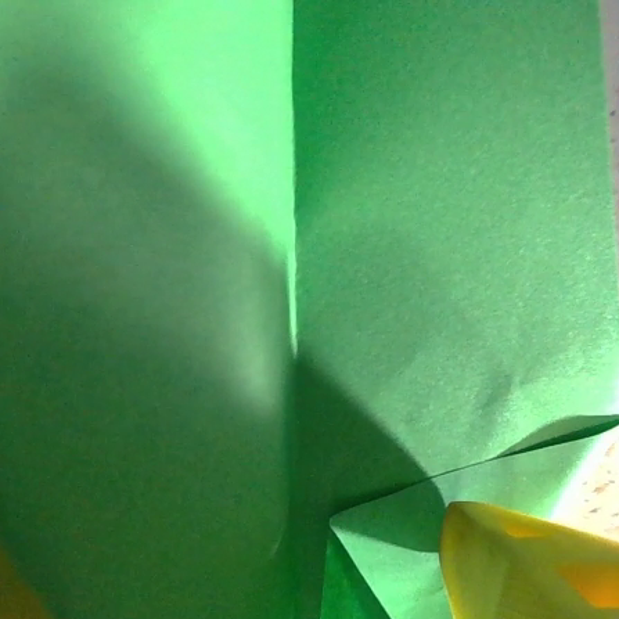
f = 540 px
Q1. What lateral offset do the fingertips have to make up to be aligned with the paper at 74,326?
A1. left 28 mm

